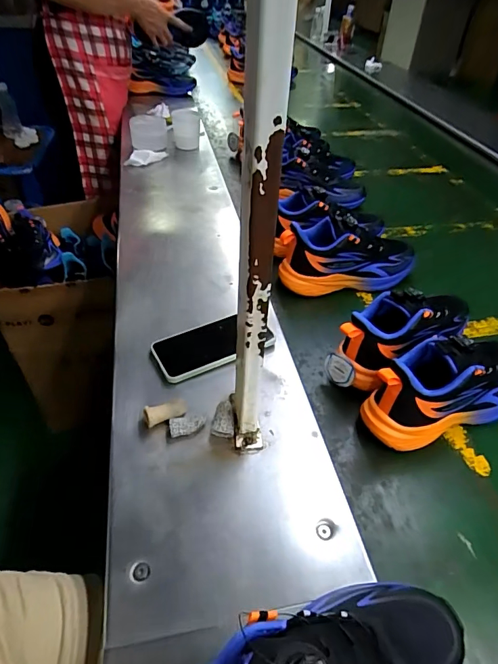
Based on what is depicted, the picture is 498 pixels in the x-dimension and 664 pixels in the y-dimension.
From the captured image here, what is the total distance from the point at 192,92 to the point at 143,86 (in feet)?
0.547

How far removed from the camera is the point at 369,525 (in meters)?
0.444

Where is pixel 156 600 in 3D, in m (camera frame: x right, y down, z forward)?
(-0.080, 0.233, 0.372)

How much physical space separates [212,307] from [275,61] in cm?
45.6

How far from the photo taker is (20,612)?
37.3 cm

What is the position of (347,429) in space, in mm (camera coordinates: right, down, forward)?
(121, 120, 529)

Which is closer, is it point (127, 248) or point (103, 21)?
point (127, 248)

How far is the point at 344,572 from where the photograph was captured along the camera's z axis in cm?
38.8

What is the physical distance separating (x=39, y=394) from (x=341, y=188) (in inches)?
40.14

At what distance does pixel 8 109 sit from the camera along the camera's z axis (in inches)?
61.91

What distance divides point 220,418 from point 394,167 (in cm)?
96.1

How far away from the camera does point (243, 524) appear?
1.368 feet

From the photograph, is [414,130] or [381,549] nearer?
[381,549]

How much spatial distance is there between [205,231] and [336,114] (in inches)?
39.38

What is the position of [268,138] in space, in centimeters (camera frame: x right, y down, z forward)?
(1.2, -12.0, 26.6)

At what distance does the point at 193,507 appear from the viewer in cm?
43.0

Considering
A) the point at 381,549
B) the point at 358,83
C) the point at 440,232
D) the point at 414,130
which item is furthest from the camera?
the point at 358,83

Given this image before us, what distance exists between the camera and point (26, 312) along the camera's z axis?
0.977 metres

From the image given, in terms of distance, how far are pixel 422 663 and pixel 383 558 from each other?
4.65 inches

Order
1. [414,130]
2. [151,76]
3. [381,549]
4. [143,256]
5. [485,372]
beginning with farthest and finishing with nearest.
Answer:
1. [151,76]
2. [414,130]
3. [143,256]
4. [485,372]
5. [381,549]

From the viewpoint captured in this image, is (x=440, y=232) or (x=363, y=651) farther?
(x=440, y=232)

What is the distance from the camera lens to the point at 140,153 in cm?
103.8

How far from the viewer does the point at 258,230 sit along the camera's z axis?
31.0cm
